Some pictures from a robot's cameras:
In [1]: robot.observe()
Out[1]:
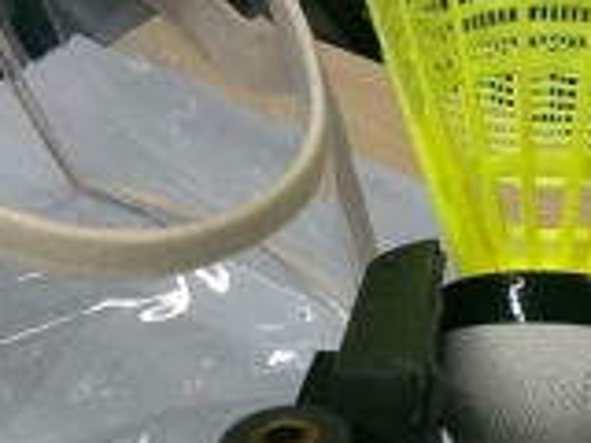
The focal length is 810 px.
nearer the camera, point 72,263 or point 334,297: point 72,263
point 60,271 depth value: 15 centimeters
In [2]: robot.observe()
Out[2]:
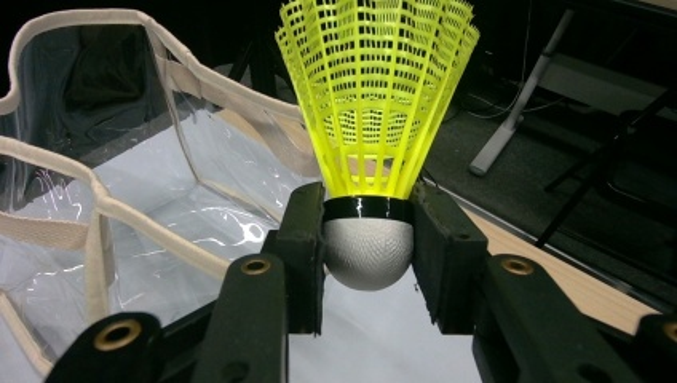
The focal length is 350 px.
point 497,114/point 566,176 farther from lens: point 497,114
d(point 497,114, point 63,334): 173 centimeters
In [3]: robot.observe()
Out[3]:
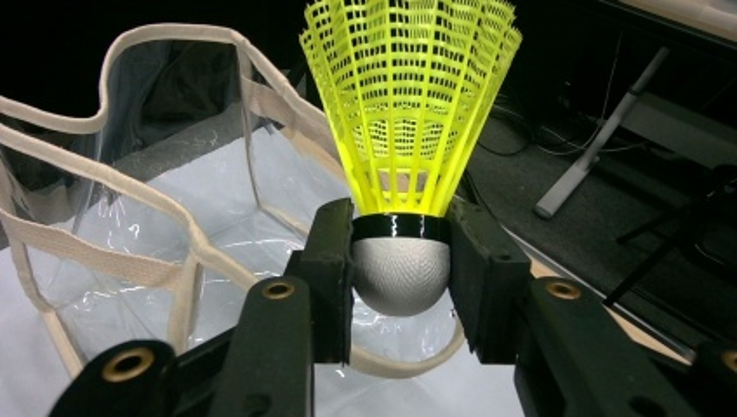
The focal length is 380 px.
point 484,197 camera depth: 141 centimeters
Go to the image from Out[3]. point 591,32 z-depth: 141 centimeters
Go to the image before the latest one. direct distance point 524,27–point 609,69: 39 centimeters
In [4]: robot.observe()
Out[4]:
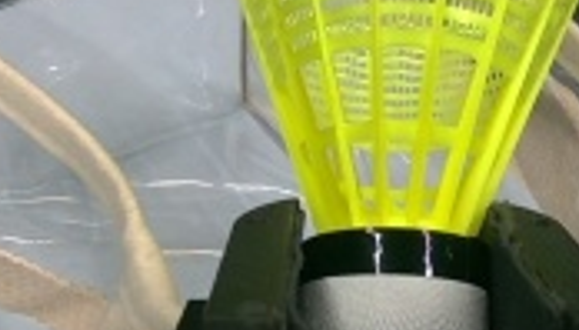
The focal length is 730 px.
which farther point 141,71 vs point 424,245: point 141,71
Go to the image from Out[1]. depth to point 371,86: 51 centimeters
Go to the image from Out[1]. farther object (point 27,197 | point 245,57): point 27,197
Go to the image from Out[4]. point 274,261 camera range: 9 centimeters
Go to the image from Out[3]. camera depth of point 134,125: 31 centimeters
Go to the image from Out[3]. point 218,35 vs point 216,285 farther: point 216,285
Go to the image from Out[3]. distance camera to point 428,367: 14 centimeters
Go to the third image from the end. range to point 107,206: 16 centimeters
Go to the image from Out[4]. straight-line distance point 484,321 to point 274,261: 3 centimeters
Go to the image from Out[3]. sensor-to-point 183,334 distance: 18 centimeters
